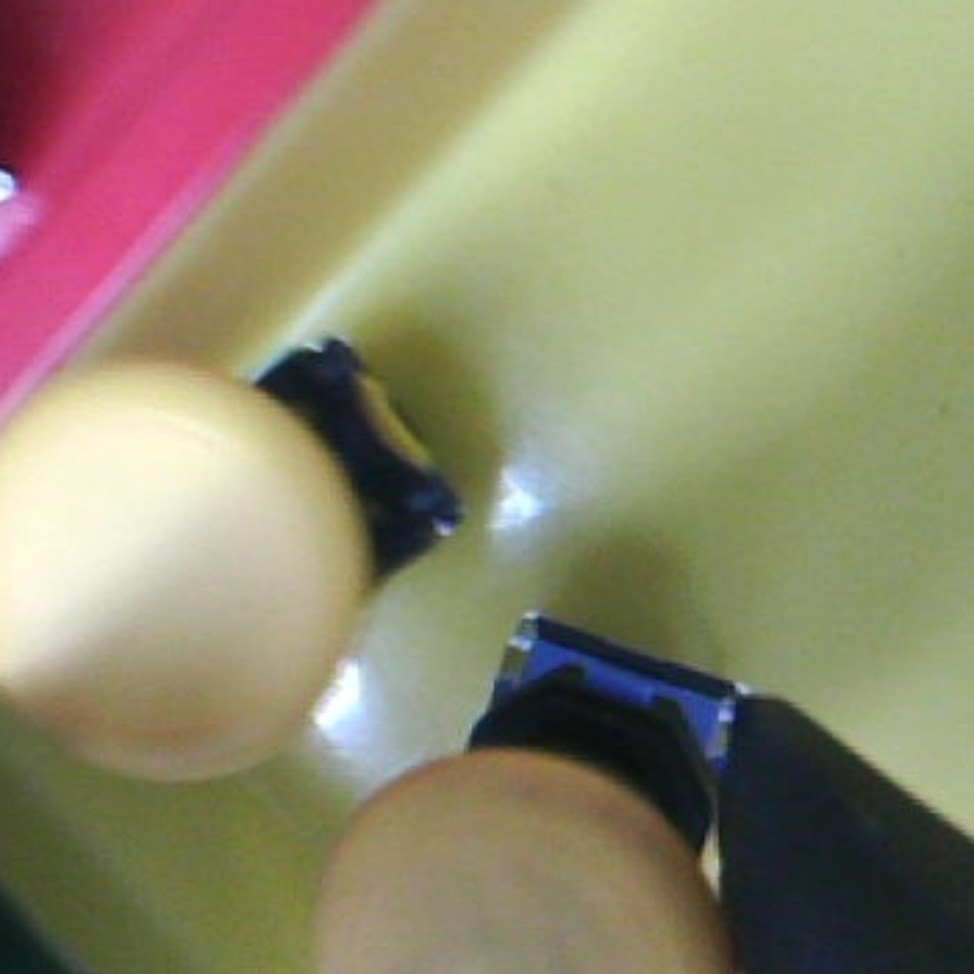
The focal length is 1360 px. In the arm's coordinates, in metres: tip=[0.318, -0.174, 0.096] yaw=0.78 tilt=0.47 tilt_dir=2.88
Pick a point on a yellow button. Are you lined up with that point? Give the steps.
Yellow button: at (525, 947)
Spot straight below the gripper: (361, 820)
Gap right in the picture ≈ 0.014 m
Gap up in the picture ≈ -0.008 m
Picture right, in the arm's axes = (cos(yaw), sin(yaw)) = (cos(0.78), sin(0.78)) = (0.711, 0.703)
Picture up, in the arm's axes = (-sin(yaw), cos(yaw)) = (-0.703, 0.711)
Move = gap right × picture right + gap up × picture up = 0.014 × (0.711, 0.703) + (-0.008) × (-0.703, 0.711) = (0.016, 0.004) m
New position = tip + move = (0.318, -0.174) + (0.016, 0.004) = (0.334, -0.170) m
Length of the move = √(0.016² + 0.004²) = 0.016 m
Lined up (within 0.02 m)? 0.016 < 0.02, so yes
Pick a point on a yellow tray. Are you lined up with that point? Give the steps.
Yellow tray: at (900, 234)
Spot straight below the gripper: (361, 820)
Gap right in the picture ≈ 0.055 m
Gap up in the picture ≈ 0.061 m
Picture right, in the arm's axes = (cos(yaw), sin(yaw)) = (cos(0.78), sin(0.78)) = (0.711, 0.703)
Picture up, in the arm's axes = (-sin(yaw), cos(yaw)) = (-0.703, 0.711)
Move = gap right × picture right + gap up × picture up = 0.055 × (0.711, 0.703) + 0.061 × (-0.703, 0.711) = (-0.004, 0.082) m
New position = tip + move = (0.318, -0.174) + (-0.004, 0.082) = (0.314, -0.092) m
Length of the move = √((-0.004)² + 0.082²) = 0.082 m
Lined up (within 0.02 m)? 0.082 ≥ 0.02, so no
